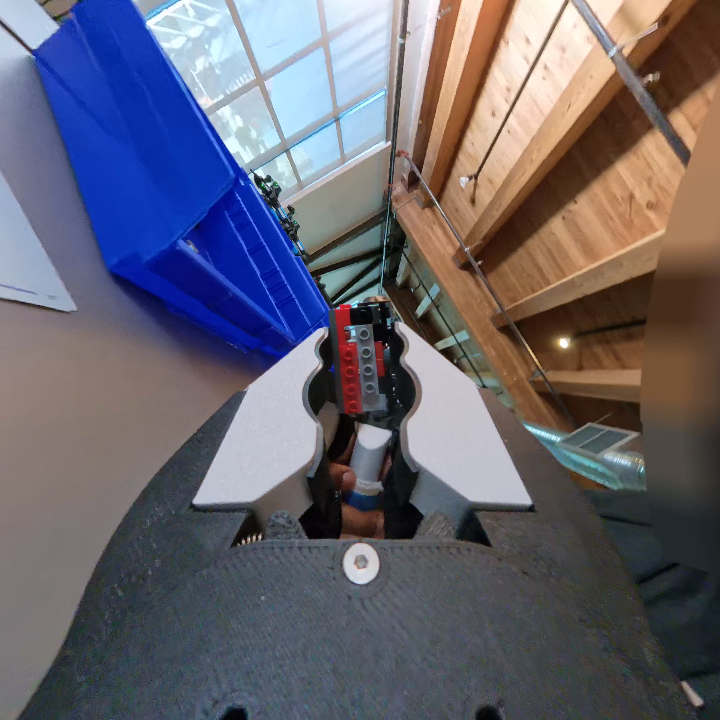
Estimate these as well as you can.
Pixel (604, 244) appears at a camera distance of 2.84 m.
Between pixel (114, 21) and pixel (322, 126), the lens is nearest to pixel (114, 21).
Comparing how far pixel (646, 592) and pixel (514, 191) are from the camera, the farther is pixel (514, 191).
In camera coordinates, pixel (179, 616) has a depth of 0.04 m.
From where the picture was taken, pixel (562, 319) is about 3.93 m away.
